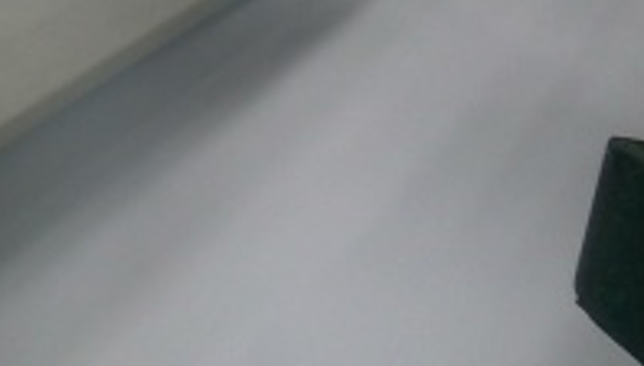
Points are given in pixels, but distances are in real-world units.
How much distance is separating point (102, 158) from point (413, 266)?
0.121 meters

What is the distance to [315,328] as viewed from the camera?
241 mm

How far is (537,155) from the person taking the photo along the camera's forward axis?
32.4 centimetres

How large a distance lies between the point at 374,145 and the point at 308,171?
3.4 centimetres

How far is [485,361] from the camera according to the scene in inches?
9.97

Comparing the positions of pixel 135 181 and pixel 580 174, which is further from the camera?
pixel 580 174

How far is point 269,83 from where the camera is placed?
1.000 ft

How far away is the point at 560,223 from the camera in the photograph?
0.992ft

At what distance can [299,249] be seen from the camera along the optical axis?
10.18 inches

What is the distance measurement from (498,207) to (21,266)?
18.5 centimetres

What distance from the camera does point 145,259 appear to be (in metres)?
0.238

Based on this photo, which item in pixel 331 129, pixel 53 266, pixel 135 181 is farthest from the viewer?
pixel 331 129

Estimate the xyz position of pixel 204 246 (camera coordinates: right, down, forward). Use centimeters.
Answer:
(-4.2, 2.3, 24.8)

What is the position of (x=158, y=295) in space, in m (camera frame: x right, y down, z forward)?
(-0.055, 0.038, 0.231)

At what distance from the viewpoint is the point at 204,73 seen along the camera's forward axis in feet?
0.977

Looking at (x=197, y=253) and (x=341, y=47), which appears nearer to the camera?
(x=197, y=253)

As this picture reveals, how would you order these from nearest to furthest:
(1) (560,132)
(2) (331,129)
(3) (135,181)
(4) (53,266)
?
(4) (53,266)
(3) (135,181)
(2) (331,129)
(1) (560,132)

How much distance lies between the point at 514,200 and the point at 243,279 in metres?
0.122

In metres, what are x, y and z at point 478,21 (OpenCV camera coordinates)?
(0.076, -0.081, 0.372)

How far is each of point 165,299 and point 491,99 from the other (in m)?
0.183

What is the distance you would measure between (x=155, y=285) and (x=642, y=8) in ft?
1.043

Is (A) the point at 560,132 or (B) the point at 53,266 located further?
(A) the point at 560,132

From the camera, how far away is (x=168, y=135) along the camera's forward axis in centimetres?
27.2
